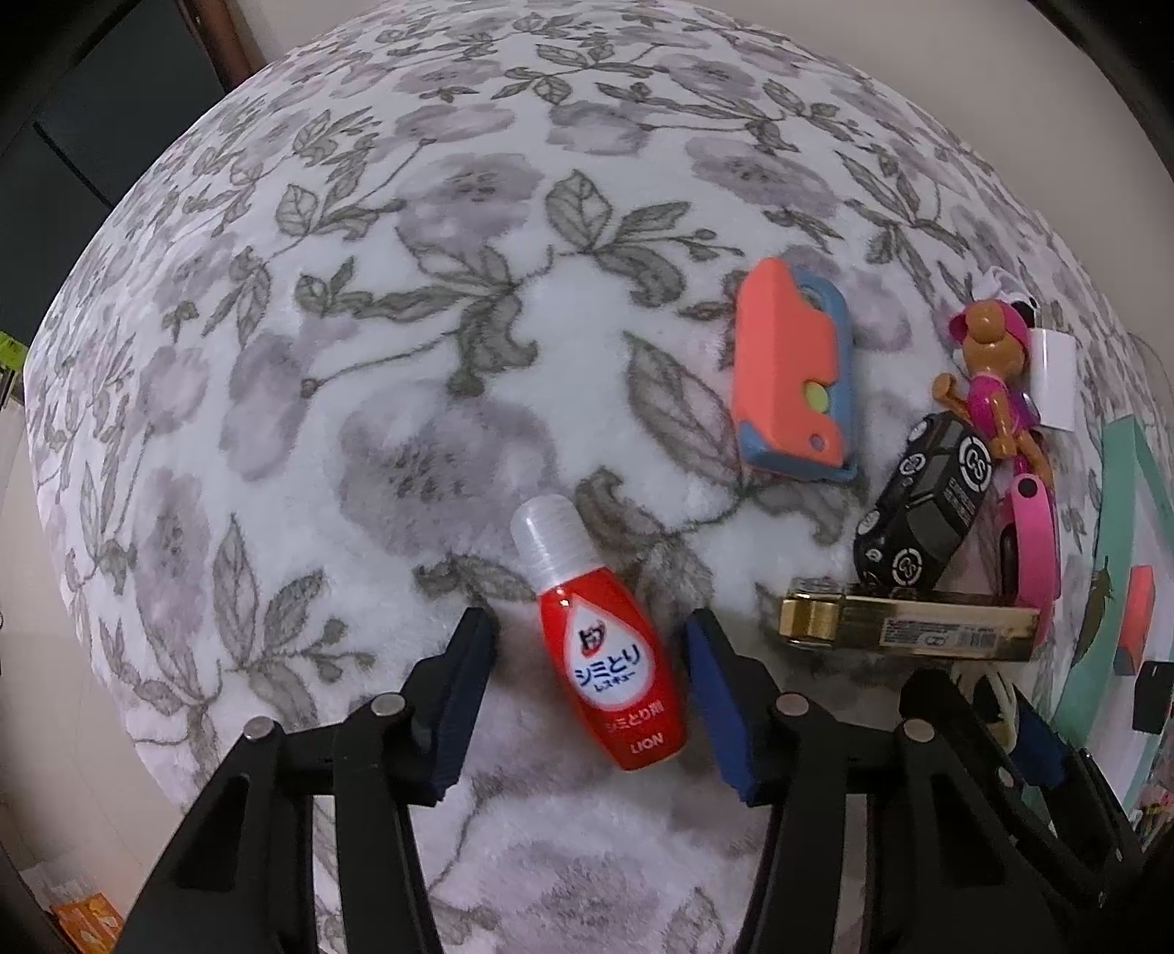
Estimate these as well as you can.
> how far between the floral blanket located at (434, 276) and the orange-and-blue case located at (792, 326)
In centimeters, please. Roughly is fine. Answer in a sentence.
The distance separating the floral blanket located at (434, 276) and the orange-and-blue case located at (792, 326) is roughly 13cm.
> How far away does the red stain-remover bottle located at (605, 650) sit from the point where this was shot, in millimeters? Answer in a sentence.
Measured from the camera, the red stain-remover bottle located at (605, 650) is 107mm away.
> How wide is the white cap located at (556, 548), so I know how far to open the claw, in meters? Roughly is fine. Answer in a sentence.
The estimated width of the white cap located at (556, 548) is 0.02m.
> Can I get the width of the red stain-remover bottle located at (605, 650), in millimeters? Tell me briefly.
The red stain-remover bottle located at (605, 650) measures 26mm across.
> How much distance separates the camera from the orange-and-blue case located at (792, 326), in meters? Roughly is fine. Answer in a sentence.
The orange-and-blue case located at (792, 326) lies at roughly 0.12m from the camera.
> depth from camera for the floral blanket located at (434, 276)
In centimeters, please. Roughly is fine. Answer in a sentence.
Relative to the camera, the floral blanket located at (434, 276) sits at a depth of 15cm.
